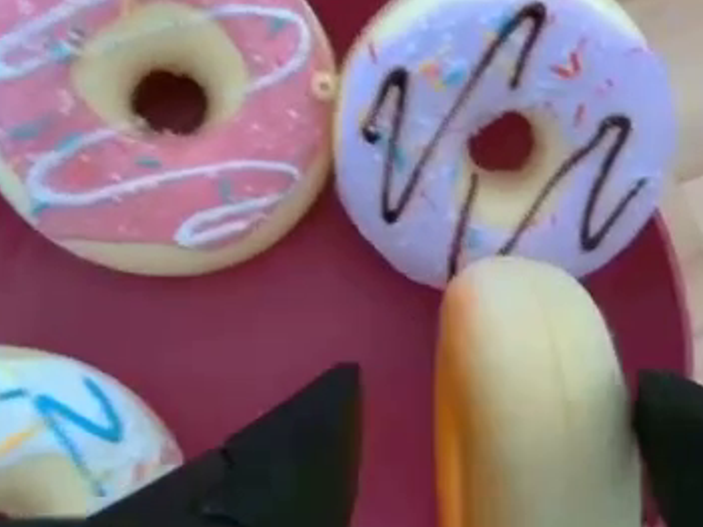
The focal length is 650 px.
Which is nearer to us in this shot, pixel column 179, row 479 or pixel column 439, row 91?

pixel column 179, row 479

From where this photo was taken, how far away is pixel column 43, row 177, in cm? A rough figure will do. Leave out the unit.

14

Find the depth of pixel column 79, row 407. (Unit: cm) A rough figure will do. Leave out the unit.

15

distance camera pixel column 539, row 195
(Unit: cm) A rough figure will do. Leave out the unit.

15

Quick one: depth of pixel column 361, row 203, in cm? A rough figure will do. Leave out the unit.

15

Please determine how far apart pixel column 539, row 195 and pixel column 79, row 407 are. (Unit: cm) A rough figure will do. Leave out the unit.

11

